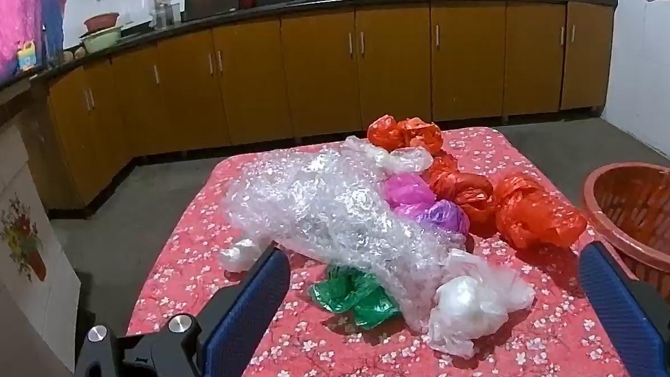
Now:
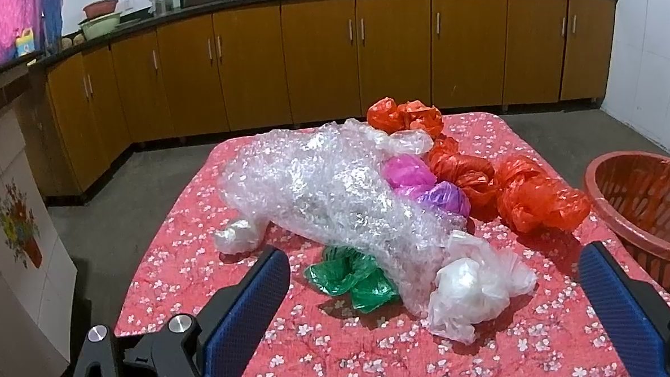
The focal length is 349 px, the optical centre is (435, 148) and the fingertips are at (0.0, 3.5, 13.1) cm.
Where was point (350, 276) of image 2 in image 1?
[352, 293]
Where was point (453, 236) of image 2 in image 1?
[452, 255]
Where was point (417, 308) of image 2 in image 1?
[418, 324]
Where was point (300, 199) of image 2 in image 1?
[302, 220]
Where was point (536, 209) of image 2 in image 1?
[533, 225]
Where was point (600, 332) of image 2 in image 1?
[597, 345]
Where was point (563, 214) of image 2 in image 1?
[559, 231]
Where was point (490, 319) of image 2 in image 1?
[489, 333]
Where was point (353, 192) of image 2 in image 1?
[354, 213]
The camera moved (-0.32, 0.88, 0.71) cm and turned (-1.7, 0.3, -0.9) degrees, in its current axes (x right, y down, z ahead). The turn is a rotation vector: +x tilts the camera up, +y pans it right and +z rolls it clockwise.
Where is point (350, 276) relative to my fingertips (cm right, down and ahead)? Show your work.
Match in image 1: (352, 293)
Lens distortion: too large to triangulate
Depth ~ 26.3 cm
Right of the camera ~ -6.9 cm
Down from the camera ~ 10.4 cm
From the fingertips = (right, down, depth) - fingertips = (-6.9, 10.4, 26.3) - (0.0, 3.5, 13.1) = (-6.9, 6.9, 13.2) cm
Would closing now pinch that exact spot? no
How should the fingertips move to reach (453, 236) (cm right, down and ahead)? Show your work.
Match in image 1: (452, 255)
Lens distortion: small
With the camera's turn undone = (452, 255) rotated by (1.7, -0.3, 0.9) degrees = (448, 244)
Disparity in y = 244 - 236 = 8 px, too small to triangulate
Depth ~ 25.8 cm
Right of the camera ~ 1.4 cm
Down from the camera ~ 6.7 cm
From the fingertips = (right, down, depth) - fingertips = (1.4, 6.7, 25.8) - (0.0, 3.5, 13.1) = (1.4, 3.2, 12.7) cm
Would closing now pinch that exact spot? no
